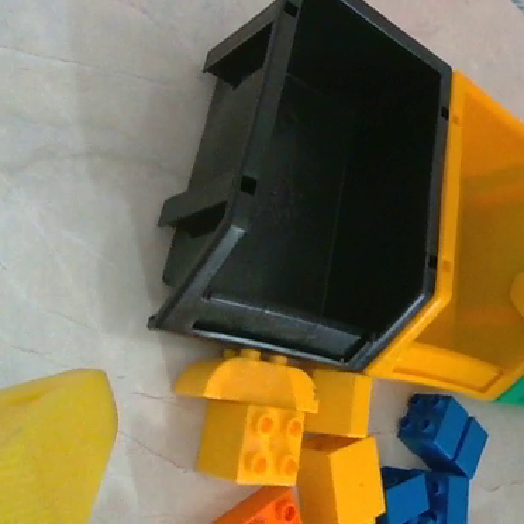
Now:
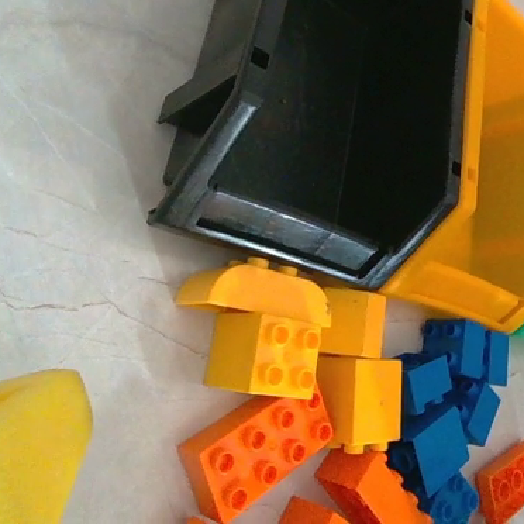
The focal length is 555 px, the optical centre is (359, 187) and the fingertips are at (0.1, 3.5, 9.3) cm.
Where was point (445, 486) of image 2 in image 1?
out of view
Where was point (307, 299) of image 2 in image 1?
[294, 387]
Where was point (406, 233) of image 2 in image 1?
[387, 320]
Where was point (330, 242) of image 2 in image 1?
[316, 333]
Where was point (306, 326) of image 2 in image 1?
[291, 414]
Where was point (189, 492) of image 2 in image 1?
out of view
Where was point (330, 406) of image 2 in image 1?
[311, 491]
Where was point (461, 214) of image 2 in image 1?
[437, 305]
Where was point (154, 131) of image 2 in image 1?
[154, 234]
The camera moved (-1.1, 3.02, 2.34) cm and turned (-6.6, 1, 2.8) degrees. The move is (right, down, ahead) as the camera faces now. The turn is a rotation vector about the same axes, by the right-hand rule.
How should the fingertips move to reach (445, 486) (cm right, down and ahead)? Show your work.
Same point in image 1: out of view, so can't triangulate
Estimated depth ≈ 29.5 cm
Right of the camera ≈ 4.6 cm
Down from the camera ≈ 16.1 cm
From the fingertips = (right, down, depth) - fingertips = (4.6, 16.1, 29.5) - (0.1, 3.5, 9.3) = (4.5, 12.6, 20.2) cm
Would closing now pinch that exact spot? no
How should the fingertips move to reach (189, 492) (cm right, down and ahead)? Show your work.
Same point in image 1: out of view, so can't triangulate
Estimated depth ≈ 22.9 cm
Right of the camera = (x - centre x) * depth / focal length = (189 - 359) * 22.9 / 555 = -7.0 cm
Down from the camera = (y - centre y) * depth / focal length = (492 - 187) * 22.9 / 555 = 12.6 cm
From the fingertips = (right, down, depth) - fingertips = (-7.0, 12.6, 22.9) - (0.1, 3.5, 9.3) = (-7.1, 9.1, 13.6) cm
Would closing now pinch that exact spot? no
